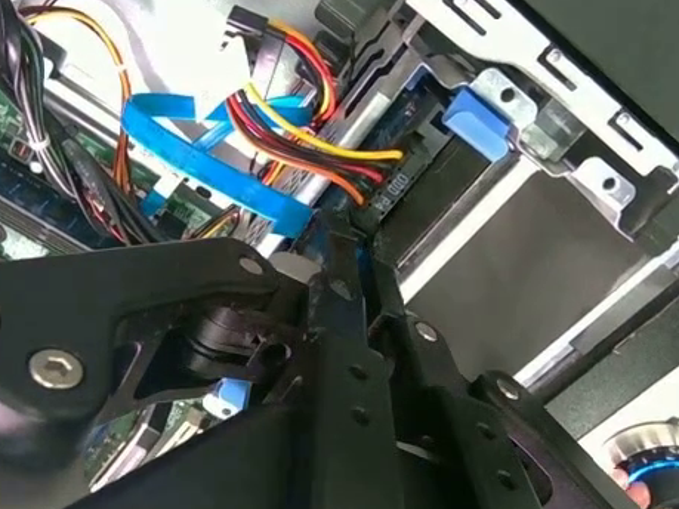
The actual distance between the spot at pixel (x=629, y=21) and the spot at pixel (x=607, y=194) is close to 46 mm.
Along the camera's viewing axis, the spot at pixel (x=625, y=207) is 154 mm out.
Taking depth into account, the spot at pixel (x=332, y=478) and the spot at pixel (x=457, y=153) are 105 mm apart.
